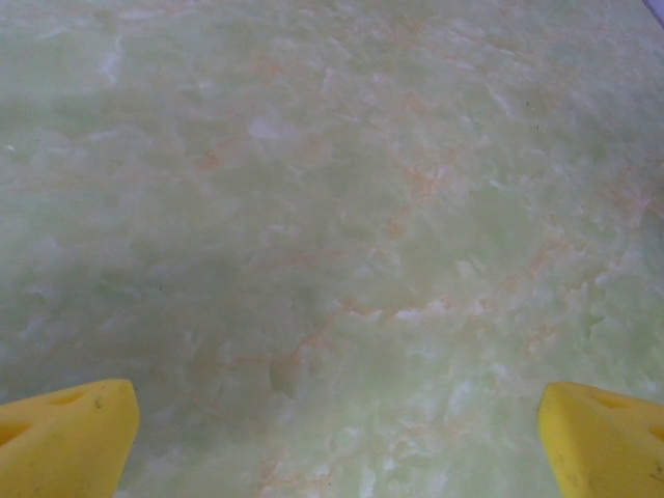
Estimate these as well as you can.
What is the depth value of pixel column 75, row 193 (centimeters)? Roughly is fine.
Roughly 21 cm from the viewpoint.
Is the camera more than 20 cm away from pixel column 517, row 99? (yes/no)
yes
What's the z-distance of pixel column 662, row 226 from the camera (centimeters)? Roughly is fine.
Depth: 37 cm.
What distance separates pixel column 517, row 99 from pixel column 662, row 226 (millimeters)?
Straight line: 177 mm.
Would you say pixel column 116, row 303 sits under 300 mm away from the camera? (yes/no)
yes
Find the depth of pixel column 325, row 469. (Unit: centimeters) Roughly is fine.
Approximately 19 cm.
